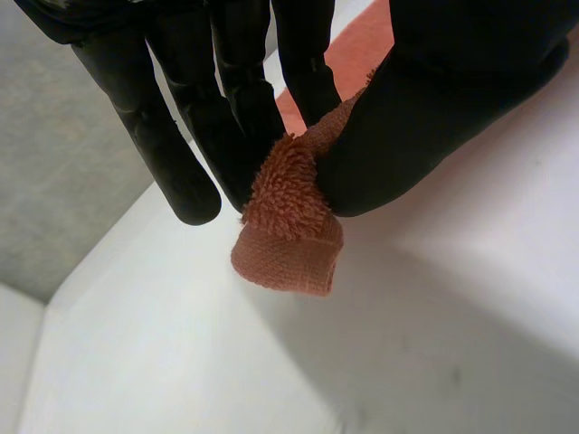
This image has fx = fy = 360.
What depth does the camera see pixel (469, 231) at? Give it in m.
Pixel (469, 231) sits about 0.159m away.
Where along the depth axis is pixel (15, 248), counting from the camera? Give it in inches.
Close to 22.1in.
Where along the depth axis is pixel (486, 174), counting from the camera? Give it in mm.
Looks like 173mm.
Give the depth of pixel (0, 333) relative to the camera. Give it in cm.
45.9cm.
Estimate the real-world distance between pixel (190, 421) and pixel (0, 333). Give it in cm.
That's roughly 41.6cm.
